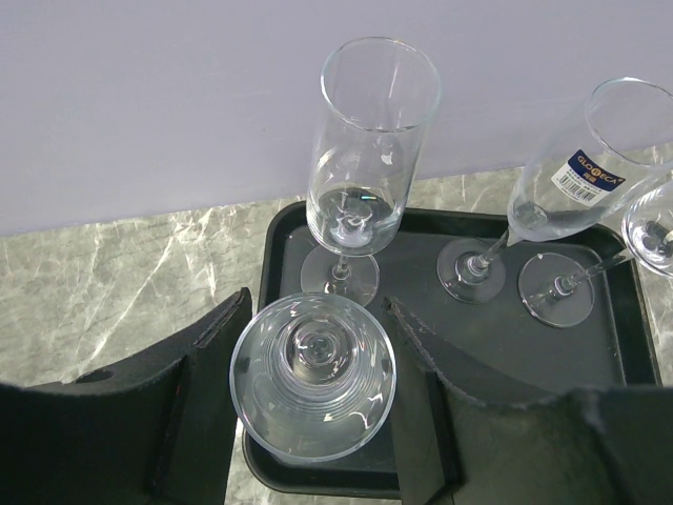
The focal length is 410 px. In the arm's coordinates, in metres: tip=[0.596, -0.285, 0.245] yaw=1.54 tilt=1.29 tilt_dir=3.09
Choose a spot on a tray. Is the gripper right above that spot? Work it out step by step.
Tray: pixel (608, 349)
Going straight down, the gripper lands at: (318, 304)
Gap right in the picture: about 0.273 m
Gap up in the picture: about 0.027 m (measured parallel to the ground, though from here the point appears below the landing spot)
Picture right, in the arm's axes = (cos(yaw), sin(yaw)) = (cos(1.54), sin(1.54)) = (0.031, 1.000)
Picture up, in the arm's axes = (-sin(yaw), cos(yaw)) = (-1.000, 0.031)
Move = gap right * picture right + gap up * picture up = 0.273 * (0.031, 1.000) + 0.027 * (-1.000, 0.031) = (-0.019, 0.274) m
Goal = tip + move = (0.596, -0.285) + (-0.019, 0.274) = (0.577, -0.011) m
Distance to move = sqrt((-0.019)^2 + 0.274^2) = 0.275 m
Lined up (within 0.02 m)? 0.275 >= 0.02, so no
